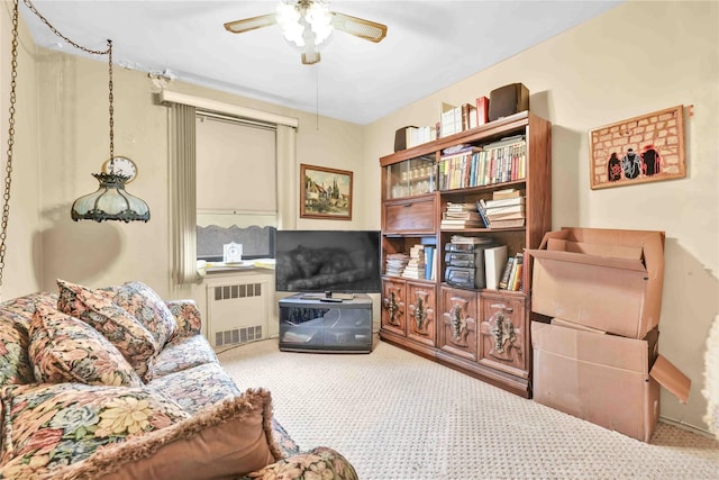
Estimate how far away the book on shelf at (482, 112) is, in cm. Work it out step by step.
Edge pixels: (482, 96), (482, 125)
True size ≈ 23.1 cm
Size in the image = 125 - 96 = 29 px
Focal length ≈ 330 px
Distance from the camera = focal length · true size / size in the image = 330 · 23.1 / 29 = 262.9 cm
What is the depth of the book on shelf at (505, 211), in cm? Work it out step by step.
Edge pixels: (486, 212), (524, 210)
True size ≈ 28.8 cm
Size in the image = √((524 - 486)² + (212 - 210)²) = 38 px
Distance from the camera = focal length · true size / size in the image = 330 · 28.8 / 38 = 250.1 cm
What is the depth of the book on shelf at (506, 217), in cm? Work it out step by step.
Edge pixels: (487, 216), (524, 216)
True size ≈ 28.0 cm
Size in the image = 524 - 487 = 37 px
Distance from the camera = focal length · true size / size in the image = 330 · 28.0 / 37 = 249.7 cm
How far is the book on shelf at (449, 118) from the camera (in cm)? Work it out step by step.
Edge pixels: (443, 103), (442, 137)
True size ≈ 30.0 cm
Size in the image = √((443 - 442)² + (137 - 103)²) = 34 px
Distance from the camera = focal length · true size / size in the image = 330 · 30.0 / 34 = 291.2 cm
